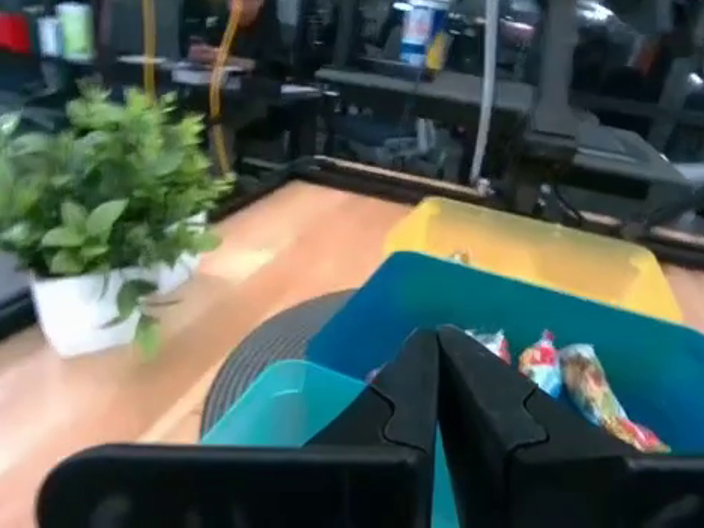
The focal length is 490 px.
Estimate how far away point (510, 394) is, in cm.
7.0
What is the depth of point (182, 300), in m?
0.43
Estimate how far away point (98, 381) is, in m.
0.32
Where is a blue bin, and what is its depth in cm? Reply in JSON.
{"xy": [424, 292], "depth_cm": 43.8}
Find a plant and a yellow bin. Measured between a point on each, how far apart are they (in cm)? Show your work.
Plant: pixel (84, 199), depth ≈ 31.3 cm
Yellow bin: pixel (588, 265), depth ≈ 56.4 cm
Offset across the image ≈ 43.9 cm
Depth offset = 56.4 − 31.3 = 25.1 cm
Total distance = √(offset across the image² + depth offset²) = √(43.9² + 25.1²) = 50.6 cm
